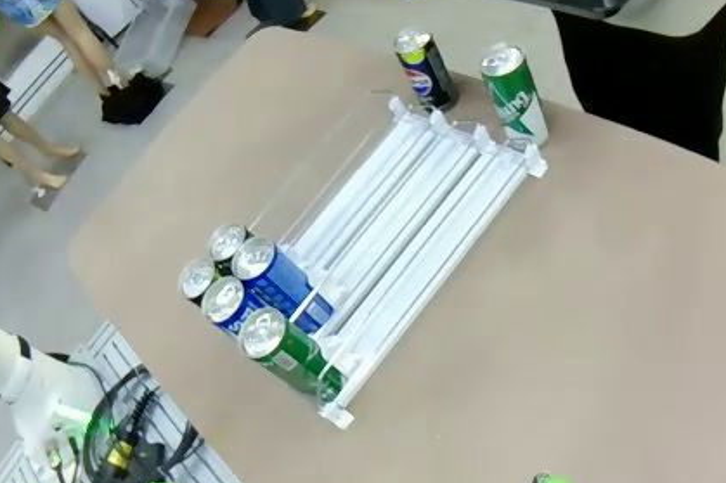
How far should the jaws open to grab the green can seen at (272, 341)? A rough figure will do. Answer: 5 cm
